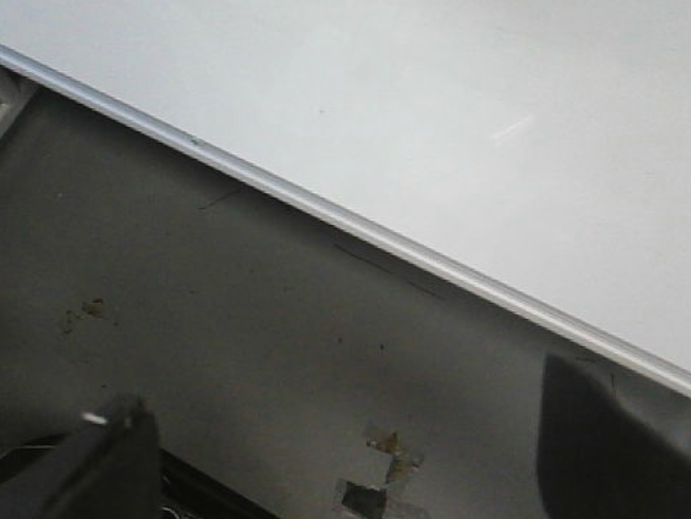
Comparing the dark floor at (244, 335) with the whiteboard at (459, 46), the object at greater depth is the dark floor.
The actual distance between the dark floor at (244, 335) and the whiteboard at (459, 46) is close to 83.2 cm.
Comparing the spot at (535, 257) and the spot at (437, 296), the more distant object is the spot at (437, 296).
Along the camera's viewing axis, the spot at (344, 433) is 109.2 cm out.
Of the spot at (505, 7) and the spot at (579, 414), the one sitting further away is the spot at (505, 7).
Between the spot at (116, 401) and the spot at (437, 296), the distance is 53.4 cm.
The spot at (189, 315) appears at a camera distance of 115.9 cm.
As far as I can tell, the spot at (116, 401) is 111.7 cm from the camera.
